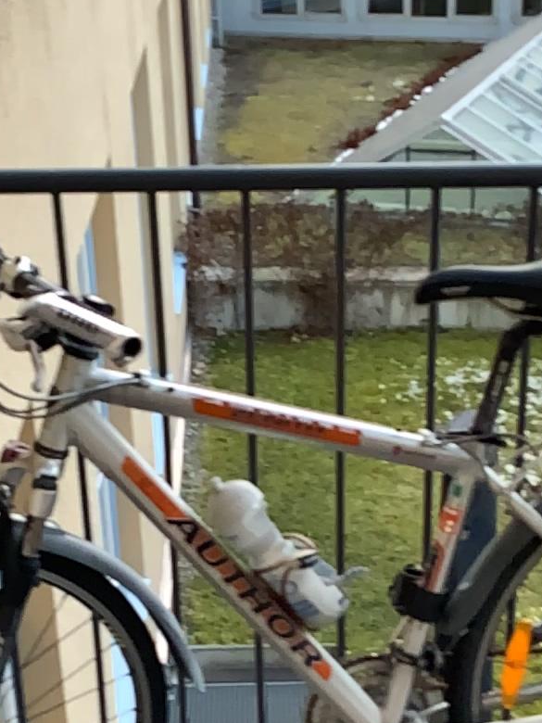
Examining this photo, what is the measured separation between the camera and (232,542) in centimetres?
190

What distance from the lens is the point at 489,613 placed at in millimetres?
1984

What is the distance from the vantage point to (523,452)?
1928 mm

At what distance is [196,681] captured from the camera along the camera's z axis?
7.80 feet

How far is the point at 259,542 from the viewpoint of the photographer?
6.28 ft

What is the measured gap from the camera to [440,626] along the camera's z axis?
198cm

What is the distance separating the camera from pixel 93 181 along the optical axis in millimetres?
1876
